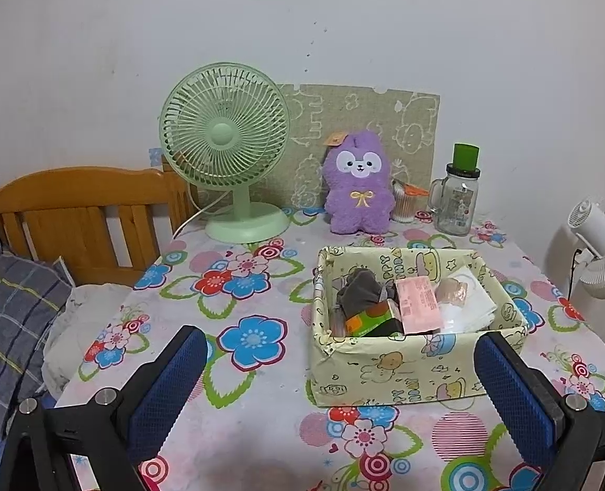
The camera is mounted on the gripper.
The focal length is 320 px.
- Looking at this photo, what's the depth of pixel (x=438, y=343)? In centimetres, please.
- 23.1cm
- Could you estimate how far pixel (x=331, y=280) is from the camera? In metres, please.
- 0.372m
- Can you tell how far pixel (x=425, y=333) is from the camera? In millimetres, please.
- 279mm
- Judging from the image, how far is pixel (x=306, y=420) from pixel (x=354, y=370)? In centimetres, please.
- 7.9cm
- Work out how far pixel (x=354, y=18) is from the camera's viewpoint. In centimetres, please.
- 54.8cm
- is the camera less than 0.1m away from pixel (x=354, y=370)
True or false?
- false
